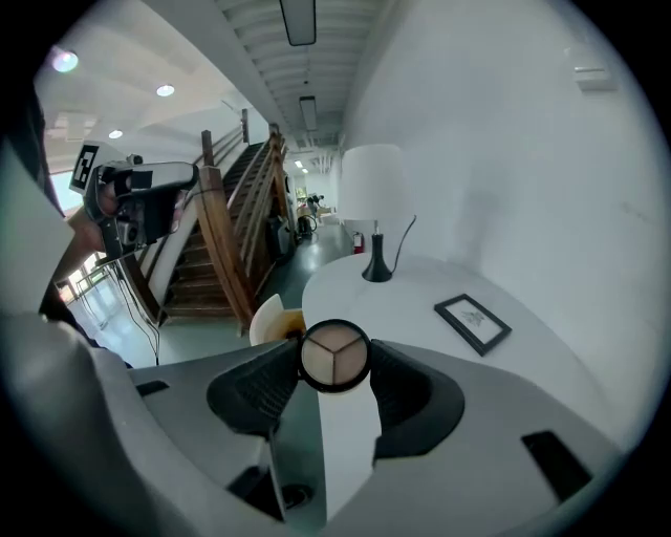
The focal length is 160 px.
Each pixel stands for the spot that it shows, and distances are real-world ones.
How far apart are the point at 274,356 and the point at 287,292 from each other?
181.8cm

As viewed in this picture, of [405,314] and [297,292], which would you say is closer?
[405,314]

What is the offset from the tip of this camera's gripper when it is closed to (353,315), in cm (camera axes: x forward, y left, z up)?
(24.7, -5.4, -6.3)

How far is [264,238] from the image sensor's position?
2.070m

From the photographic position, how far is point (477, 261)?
0.439 meters

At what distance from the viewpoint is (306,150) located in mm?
3787

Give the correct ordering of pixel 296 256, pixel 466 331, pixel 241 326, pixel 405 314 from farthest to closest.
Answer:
pixel 296 256 > pixel 241 326 > pixel 405 314 > pixel 466 331

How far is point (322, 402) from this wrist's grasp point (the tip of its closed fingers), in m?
0.171

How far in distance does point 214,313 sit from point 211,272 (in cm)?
56.6

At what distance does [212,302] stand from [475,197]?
2.144m

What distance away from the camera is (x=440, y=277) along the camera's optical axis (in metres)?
0.449

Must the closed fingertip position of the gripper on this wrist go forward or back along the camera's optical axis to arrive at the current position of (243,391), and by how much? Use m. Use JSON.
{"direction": "back", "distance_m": 0.058}

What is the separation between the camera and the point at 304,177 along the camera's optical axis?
164.04 inches

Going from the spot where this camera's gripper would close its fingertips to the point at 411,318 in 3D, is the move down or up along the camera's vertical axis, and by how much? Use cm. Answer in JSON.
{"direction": "down", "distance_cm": 6.6}

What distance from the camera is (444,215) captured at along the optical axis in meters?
0.592

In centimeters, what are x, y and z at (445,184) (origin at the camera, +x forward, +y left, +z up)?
(54.4, -47.2, 34.3)

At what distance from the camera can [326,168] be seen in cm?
412.8

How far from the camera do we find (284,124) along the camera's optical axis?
8.242 ft

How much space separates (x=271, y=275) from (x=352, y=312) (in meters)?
2.005

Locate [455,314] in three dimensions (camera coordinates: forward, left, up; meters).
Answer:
(0.294, -0.273, -0.110)

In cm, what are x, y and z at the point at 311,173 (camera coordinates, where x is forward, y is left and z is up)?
(414.1, 61.5, 262.1)

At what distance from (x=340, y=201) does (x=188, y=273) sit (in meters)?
2.265

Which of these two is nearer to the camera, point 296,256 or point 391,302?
point 391,302

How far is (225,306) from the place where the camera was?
1364 millimetres

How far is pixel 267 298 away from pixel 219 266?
0.791 meters

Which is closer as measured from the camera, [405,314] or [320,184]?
[405,314]

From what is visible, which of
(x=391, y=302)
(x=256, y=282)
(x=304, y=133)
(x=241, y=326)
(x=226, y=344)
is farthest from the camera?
(x=304, y=133)
